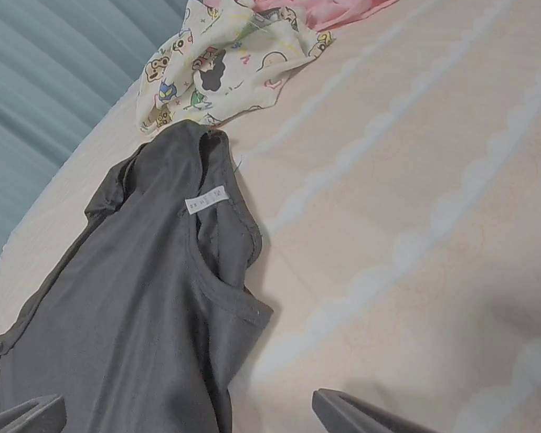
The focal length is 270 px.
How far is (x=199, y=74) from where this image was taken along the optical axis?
1.047 feet

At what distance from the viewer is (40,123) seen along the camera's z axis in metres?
1.163

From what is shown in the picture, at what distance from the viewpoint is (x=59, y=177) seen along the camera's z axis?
89.1 centimetres

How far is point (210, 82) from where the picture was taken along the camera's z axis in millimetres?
311

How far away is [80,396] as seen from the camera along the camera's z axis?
159mm

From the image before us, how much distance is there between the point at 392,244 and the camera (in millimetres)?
145

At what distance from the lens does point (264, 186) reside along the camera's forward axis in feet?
0.712

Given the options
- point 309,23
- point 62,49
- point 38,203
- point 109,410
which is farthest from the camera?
point 62,49

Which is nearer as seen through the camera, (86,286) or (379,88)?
(379,88)

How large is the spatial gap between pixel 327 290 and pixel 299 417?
6.5 centimetres

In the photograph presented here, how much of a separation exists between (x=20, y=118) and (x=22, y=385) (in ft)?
5.256

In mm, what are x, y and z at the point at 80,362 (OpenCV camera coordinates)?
(-171, 135, 186)

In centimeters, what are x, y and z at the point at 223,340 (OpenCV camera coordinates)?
(-2.3, 6.6, 13.5)

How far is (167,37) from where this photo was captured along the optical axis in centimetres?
132.1

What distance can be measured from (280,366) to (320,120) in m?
0.187

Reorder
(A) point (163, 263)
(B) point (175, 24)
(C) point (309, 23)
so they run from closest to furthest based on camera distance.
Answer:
(A) point (163, 263) < (C) point (309, 23) < (B) point (175, 24)

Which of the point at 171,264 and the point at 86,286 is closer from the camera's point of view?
the point at 171,264

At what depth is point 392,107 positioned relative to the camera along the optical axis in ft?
0.660

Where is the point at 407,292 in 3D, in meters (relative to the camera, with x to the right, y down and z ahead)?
(0.067, 0.033, 0.127)

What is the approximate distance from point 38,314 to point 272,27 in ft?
1.650

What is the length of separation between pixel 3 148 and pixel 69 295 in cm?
160.2

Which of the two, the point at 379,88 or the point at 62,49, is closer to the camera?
the point at 379,88
